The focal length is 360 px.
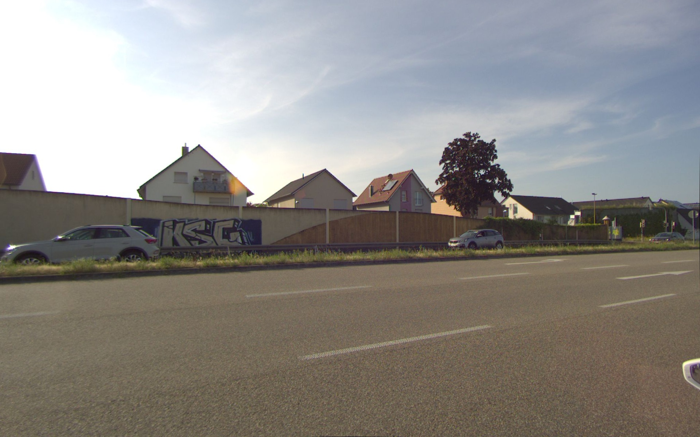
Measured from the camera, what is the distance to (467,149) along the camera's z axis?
122 ft

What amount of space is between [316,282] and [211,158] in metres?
37.7

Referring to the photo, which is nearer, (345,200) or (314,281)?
(314,281)

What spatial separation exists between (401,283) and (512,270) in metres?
4.57

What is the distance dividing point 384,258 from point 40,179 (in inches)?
1786

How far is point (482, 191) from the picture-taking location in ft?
122

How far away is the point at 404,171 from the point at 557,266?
4348cm

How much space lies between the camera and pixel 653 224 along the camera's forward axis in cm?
7073

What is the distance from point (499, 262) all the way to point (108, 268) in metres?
12.6

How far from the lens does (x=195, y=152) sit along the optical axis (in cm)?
4117

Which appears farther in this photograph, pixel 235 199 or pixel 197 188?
pixel 235 199

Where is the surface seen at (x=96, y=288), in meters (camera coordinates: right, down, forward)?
(-5.48, 1.39, 7.67)

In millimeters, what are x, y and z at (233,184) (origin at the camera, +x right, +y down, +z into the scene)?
(-14260, -4238, 42905)

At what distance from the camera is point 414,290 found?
7830mm

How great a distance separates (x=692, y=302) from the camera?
700 centimetres

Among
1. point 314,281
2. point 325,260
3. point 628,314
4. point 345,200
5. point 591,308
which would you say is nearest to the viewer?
point 628,314

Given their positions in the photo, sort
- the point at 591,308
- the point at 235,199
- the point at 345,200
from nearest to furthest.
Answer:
1. the point at 591,308
2. the point at 235,199
3. the point at 345,200

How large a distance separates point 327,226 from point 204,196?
73.0ft

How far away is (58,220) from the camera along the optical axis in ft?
60.4

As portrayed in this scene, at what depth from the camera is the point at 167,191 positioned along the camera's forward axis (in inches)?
1562

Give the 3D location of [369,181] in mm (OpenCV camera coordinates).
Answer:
(2903, -6729, 63637)

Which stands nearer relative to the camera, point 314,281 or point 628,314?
point 628,314

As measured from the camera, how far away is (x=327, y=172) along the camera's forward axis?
160ft
